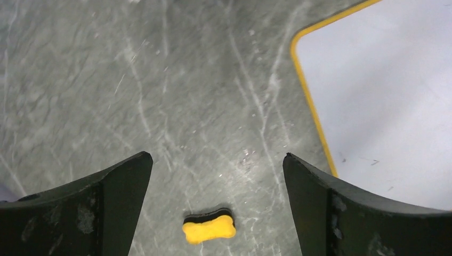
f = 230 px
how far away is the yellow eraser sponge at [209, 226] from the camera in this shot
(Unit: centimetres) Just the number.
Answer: 31.6
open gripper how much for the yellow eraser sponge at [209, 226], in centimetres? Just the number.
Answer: 3.5
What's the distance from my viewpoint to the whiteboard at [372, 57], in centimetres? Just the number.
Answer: 26.0
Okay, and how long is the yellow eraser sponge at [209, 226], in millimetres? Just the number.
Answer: 72
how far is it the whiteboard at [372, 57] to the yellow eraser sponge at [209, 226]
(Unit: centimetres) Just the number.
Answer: 29.3
